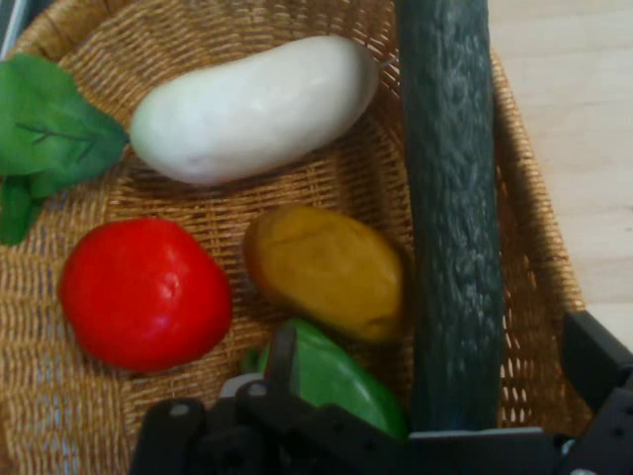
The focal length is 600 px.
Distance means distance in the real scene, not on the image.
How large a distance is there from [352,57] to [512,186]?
0.334 feet

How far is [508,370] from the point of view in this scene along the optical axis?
0.280m

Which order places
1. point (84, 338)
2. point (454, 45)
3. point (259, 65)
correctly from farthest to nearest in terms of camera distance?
point (259, 65), point (84, 338), point (454, 45)

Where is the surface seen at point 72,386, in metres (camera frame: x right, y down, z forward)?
(-0.123, 0.076, 0.305)

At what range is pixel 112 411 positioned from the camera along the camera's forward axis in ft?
1.008

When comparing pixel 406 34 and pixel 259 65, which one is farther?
pixel 259 65

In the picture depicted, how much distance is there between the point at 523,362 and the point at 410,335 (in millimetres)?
51

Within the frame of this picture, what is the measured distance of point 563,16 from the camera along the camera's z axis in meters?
0.347

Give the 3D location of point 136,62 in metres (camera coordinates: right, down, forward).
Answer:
(-0.102, -0.099, 0.341)

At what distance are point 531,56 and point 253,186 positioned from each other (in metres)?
0.174

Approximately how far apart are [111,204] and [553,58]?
0.263 meters

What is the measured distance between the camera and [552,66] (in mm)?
340

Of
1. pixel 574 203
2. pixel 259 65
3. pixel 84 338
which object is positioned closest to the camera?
pixel 84 338

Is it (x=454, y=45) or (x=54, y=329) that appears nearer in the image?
(x=454, y=45)

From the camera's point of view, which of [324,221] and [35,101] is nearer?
[324,221]

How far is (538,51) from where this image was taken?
1.126 ft

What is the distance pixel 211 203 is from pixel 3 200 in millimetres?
102

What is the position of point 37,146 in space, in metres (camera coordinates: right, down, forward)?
(-0.135, -0.043, 0.292)

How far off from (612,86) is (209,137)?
223mm

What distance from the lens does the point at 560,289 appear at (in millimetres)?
238

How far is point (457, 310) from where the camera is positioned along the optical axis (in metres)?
0.226

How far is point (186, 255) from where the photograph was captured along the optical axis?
27.2 cm

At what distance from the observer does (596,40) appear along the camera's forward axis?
34.2 cm
